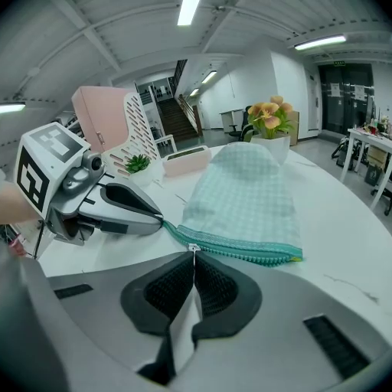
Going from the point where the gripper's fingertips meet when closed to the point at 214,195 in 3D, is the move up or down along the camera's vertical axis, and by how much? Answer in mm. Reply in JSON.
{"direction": "up", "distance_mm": 52}

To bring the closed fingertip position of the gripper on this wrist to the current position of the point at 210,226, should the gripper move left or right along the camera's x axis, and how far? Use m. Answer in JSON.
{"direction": "right", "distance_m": 0.023}

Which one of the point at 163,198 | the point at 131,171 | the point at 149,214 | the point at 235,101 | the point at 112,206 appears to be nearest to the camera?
the point at 112,206

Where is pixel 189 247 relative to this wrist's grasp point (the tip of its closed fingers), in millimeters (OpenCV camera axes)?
(0, 5, 12)

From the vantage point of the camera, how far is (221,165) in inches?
7.59

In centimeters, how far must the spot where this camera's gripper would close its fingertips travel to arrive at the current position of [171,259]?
2.3

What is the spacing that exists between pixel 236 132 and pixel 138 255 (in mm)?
3378

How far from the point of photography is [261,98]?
2.202m

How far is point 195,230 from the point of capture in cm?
12.6

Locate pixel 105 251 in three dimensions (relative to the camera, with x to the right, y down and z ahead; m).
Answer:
(-0.143, 0.088, 0.145)

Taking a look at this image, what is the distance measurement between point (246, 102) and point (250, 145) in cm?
389.4

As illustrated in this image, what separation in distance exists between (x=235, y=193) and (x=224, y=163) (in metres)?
0.061

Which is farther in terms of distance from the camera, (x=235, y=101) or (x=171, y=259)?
(x=235, y=101)

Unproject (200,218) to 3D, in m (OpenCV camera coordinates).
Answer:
(0.006, 0.027, 0.135)

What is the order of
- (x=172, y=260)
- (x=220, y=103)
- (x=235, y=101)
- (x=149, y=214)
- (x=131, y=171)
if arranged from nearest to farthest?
(x=172, y=260)
(x=149, y=214)
(x=131, y=171)
(x=235, y=101)
(x=220, y=103)

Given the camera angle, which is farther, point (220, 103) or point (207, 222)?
point (220, 103)

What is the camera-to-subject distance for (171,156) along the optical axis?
1.066 feet

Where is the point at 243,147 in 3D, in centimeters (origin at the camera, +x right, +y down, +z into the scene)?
(7.6, -7.7, 16.8)

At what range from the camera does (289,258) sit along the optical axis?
0.261 ft

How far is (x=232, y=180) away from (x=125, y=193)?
0.164m

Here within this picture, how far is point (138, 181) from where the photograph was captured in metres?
0.300

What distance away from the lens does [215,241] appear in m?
0.110

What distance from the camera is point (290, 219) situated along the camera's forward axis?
109mm

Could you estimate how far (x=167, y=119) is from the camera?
4139mm

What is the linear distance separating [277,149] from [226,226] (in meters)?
0.192

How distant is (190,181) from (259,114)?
207 millimetres

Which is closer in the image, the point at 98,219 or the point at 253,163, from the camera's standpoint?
the point at 98,219
